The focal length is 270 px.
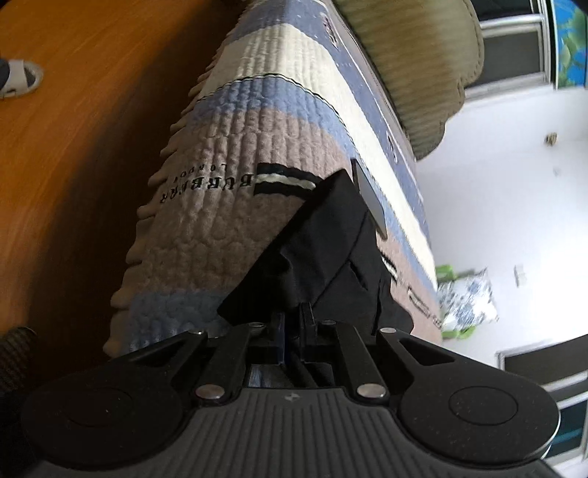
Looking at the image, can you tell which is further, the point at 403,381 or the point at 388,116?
the point at 388,116

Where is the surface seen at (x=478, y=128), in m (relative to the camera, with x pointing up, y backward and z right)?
(1.009, -1.828, 1.615)

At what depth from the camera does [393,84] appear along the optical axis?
1.543 meters

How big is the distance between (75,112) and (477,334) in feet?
8.424

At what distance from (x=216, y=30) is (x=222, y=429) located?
1.494 meters

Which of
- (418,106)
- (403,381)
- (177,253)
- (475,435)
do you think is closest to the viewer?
(475,435)

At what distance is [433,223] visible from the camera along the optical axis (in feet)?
7.298

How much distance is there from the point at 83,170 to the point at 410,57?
5.880 ft

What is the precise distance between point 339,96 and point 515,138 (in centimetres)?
255.6

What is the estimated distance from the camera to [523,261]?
1.670 meters

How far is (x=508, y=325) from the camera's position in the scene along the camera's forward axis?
159.7 centimetres

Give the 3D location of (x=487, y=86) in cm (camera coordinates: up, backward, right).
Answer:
(121.3, -144.8, 149.4)

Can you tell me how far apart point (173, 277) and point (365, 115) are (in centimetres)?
64.2

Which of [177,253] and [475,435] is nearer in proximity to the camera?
[475,435]

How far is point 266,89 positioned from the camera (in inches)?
12.21

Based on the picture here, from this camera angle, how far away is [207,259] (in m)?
0.214

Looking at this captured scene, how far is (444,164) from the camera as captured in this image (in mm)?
2284

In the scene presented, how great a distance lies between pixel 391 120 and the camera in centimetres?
126.6

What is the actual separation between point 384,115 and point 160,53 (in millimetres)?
966

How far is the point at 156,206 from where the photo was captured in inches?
10.80

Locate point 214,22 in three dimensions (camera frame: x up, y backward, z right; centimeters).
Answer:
(110.1, -100.0, -38.6)

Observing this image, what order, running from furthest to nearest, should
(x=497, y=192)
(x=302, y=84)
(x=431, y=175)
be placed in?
(x=431, y=175), (x=497, y=192), (x=302, y=84)

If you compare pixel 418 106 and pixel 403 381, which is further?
pixel 418 106
